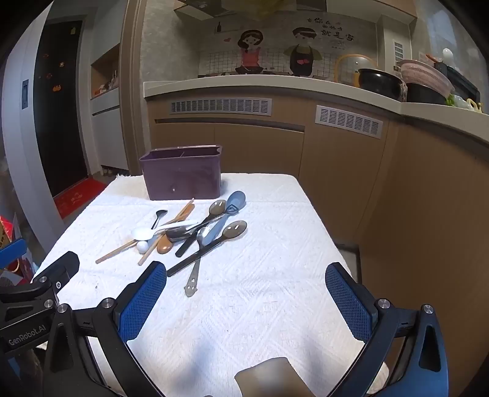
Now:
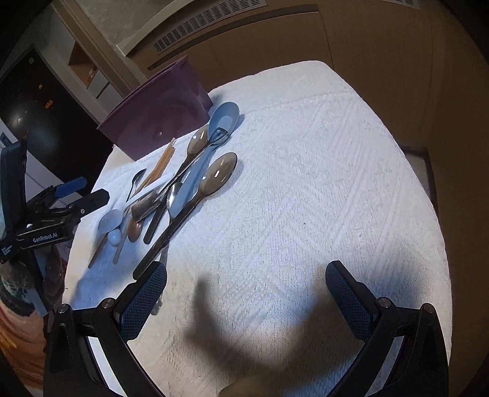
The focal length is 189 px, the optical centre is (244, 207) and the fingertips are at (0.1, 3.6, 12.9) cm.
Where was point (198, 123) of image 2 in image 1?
[214, 195]
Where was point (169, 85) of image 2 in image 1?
[209, 164]
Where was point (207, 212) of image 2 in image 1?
[228, 247]
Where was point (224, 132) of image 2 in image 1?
[235, 208]
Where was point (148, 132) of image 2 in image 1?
[167, 184]
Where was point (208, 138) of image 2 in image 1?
[225, 208]
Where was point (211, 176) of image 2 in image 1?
[232, 229]
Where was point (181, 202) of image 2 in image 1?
[210, 238]
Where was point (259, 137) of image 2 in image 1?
[256, 217]
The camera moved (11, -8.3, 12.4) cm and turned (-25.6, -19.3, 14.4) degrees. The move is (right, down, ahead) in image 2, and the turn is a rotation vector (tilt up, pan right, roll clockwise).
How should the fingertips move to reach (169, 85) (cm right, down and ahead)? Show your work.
In image 1: (209, 164)
Lens distortion: too large to triangulate
Depth by eye ≈ 19.5 cm
Right of the camera ≈ -9.9 cm
Down from the camera ≈ -16.1 cm
Offset = (right, down, depth) - fingertips = (-9.9, -16.1, 19.5) - (0.1, 3.6, 12.9) = (-10.0, -19.7, 6.6) cm
If I closed now, would that point be between the fingertips? no
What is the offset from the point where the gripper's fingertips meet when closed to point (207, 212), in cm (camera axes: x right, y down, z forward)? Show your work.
In image 1: (228, 247)
Lens distortion: small
Without the rotation = (228, 247) rotated by (25.6, 19.3, -14.4) degrees = (293, 155)
Shift in x = 293 - 207 = 86 px
Pixels from centre = 293 - 244 = 49 px
Depth = (focal length * move right - pixels from centre * move ahead) / shift = (189 * 11 - 49 * 12.4) / 86 = (2079 - 607.6) / 86 = 1471.4 / 86 = 17.1 cm
Right of the camera = (x - centre x) * depth / focal length = (207 - 244) * 17.1 / 189 = -3.3 cm
Down from the camera = (y - centre y) * depth / focal length = (212 - 207) * 17.1 / 189 = 0.5 cm
Offset = (right, down, depth) - fingertips = (-3.3, 0.5, 17.1) - (0.1, 3.6, 12.9) = (-3.4, -3.1, 4.2) cm
If I closed now, would that point be between the fingertips? no
